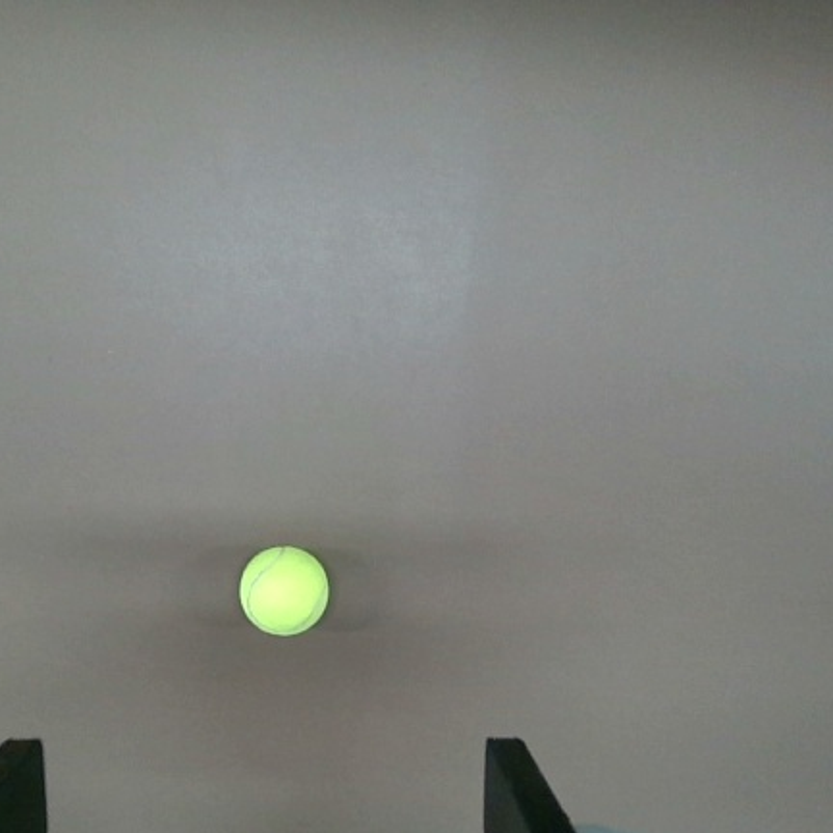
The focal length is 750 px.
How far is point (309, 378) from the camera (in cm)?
54.9
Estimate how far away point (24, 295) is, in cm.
53.8
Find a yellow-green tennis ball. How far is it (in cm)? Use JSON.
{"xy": [284, 587], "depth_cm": 53.3}
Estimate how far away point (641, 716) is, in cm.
58.7
